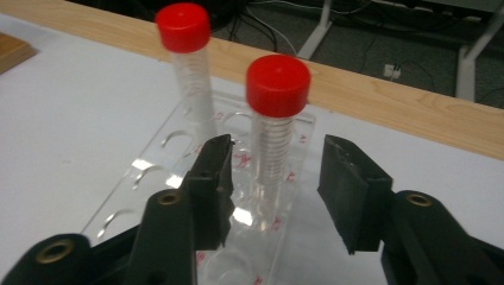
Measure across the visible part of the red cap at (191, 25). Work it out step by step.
True span ≈ 1.9 cm
Opposite edges: (161, 33), (208, 21)
Span in the image = √((208 − 161)² + (33 − 21)²) = 49 px
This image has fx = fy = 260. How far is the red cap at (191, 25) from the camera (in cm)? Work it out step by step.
Depth = focal length × true span ÷ span in the image = 260 × 1.9 ÷ 49 = 10.1 cm
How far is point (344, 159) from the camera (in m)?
0.084
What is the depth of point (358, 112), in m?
0.273
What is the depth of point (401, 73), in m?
1.256
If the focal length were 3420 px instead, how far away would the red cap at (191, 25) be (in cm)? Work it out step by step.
Depth = focal length × true span ÷ span in the image = 3420 × 1.9 ÷ 49 = 132.6 cm
